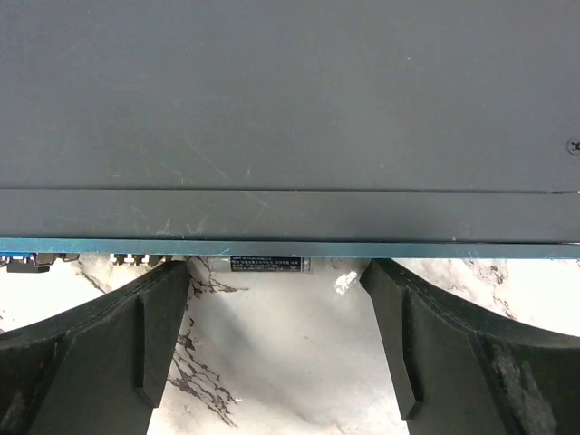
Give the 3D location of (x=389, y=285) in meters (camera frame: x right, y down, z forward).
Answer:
(0.032, 0.022, 0.117)

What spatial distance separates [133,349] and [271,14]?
0.108 m

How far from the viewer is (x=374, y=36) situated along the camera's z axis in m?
0.111

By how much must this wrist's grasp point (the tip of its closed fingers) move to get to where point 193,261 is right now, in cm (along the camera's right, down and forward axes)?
(-3.7, -0.1, 0.5)

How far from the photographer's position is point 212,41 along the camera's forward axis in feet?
0.370

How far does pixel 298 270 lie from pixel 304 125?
0.064 metres

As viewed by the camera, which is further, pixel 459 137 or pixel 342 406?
pixel 342 406

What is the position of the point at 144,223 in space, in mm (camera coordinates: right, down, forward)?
(-47, 1, 113)

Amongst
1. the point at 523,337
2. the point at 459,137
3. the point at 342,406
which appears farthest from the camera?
the point at 342,406

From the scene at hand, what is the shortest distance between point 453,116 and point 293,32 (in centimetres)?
5.7

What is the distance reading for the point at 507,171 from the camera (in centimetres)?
10.9

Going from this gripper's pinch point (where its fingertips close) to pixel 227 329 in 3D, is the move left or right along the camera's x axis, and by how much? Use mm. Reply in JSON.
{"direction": "left", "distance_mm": 21}

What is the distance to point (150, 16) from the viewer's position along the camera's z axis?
0.371ft

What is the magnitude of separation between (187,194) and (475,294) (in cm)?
12.2

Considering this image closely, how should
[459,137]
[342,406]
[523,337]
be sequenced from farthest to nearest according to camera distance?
[342,406] → [459,137] → [523,337]

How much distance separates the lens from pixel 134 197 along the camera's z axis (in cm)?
11.3

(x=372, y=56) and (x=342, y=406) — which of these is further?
(x=342, y=406)

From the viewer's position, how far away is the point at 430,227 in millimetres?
110

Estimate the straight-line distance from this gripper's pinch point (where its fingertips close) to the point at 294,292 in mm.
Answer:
14

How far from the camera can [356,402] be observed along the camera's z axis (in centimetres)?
14.9

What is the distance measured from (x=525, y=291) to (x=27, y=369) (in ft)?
0.549

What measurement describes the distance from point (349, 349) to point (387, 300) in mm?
43

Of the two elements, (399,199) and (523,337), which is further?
(399,199)

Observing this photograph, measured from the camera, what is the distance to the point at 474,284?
0.149 m

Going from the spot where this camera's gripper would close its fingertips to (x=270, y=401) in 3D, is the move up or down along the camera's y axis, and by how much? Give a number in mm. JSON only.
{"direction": "down", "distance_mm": 57}

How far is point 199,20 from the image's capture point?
113 millimetres

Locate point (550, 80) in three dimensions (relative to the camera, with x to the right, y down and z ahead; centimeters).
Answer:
(8.0, -4.3, 10.9)
